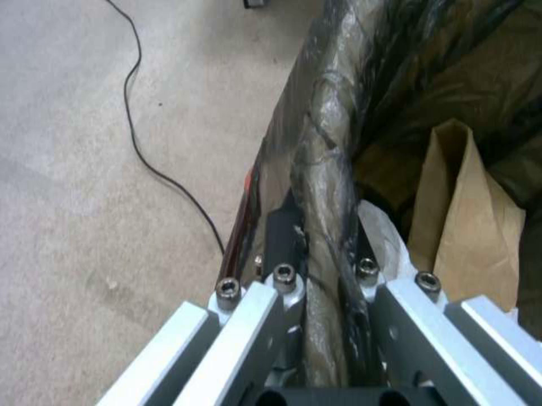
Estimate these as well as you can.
Of point (97, 202) and point (53, 91), the one farther from the camera is point (53, 91).
In this image, the depth of point (245, 132) is roughly 67 cm.
The vector from point (132, 58) to point (322, 156) has a length of 101 cm.
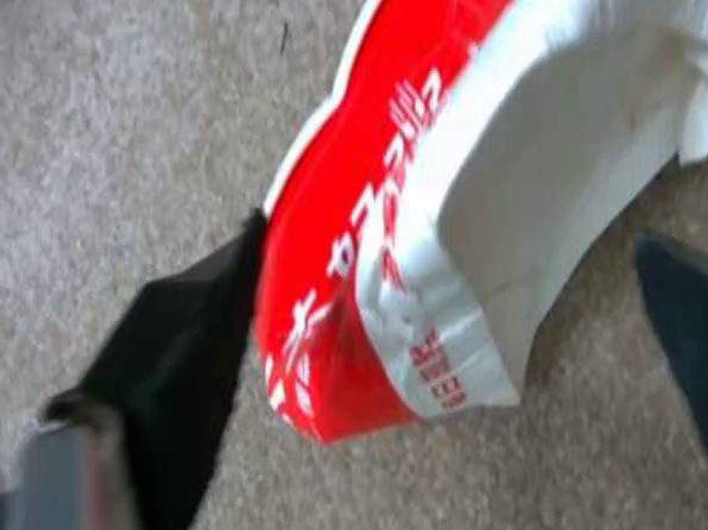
Of point (119, 286) and point (411, 296), the one farther from the camera is point (119, 286).
In this image, the depth of point (231, 277) is roughly 11 cm.
The vector from point (231, 277) to point (411, 296) has a length of 3 cm.
